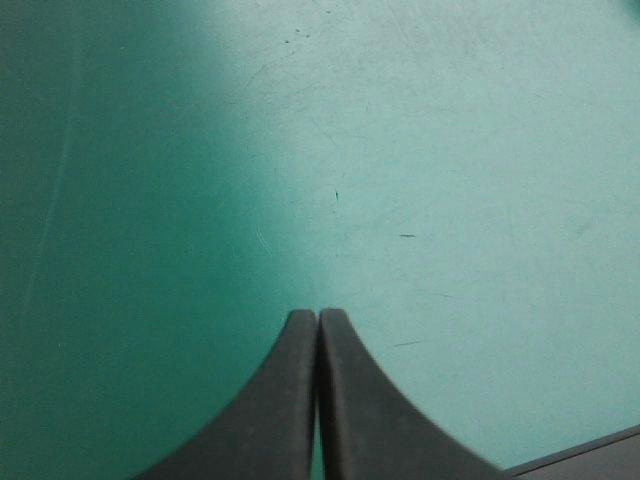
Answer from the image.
**Distance from camera: which is greater, the spot at [601, 23] or the spot at [260, 359]?**
I think the spot at [601, 23].

**What's the depth of the spot at [464, 82] in this frame? (in cm)**
The spot at [464, 82] sits about 33.3 centimeters away.

**How far is the spot at [461, 244] from me, looking through this camera? (in cm)**
Maybe 28.2 centimeters.

**is the camera less than 40 centimeters away from the spot at [297, 105]
Return a boolean.**
true

**Depth estimate for the spot at [175, 326], please. (in cm)**
Looks like 28.0 centimeters.

**Report the depth value at the spot at [379, 216]. (in cm)**
Approximately 29.6 centimeters.

